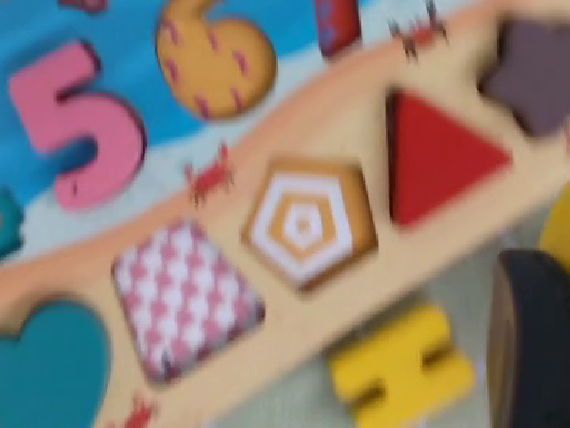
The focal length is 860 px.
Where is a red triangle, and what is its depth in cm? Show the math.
Position in the image: (433, 156)
Edge pixels: (392, 218), (454, 120)
Size in the image = sqrt((454 - 392)^2 + (218 - 120)^2) = 116 px
Physical size: about 3.1 cm
Depth = focal length * physical size / size in the image = 860 * 3.1 / 116 = 23.0 cm
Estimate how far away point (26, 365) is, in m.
0.216
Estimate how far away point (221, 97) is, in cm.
22.9
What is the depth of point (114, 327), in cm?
22.3
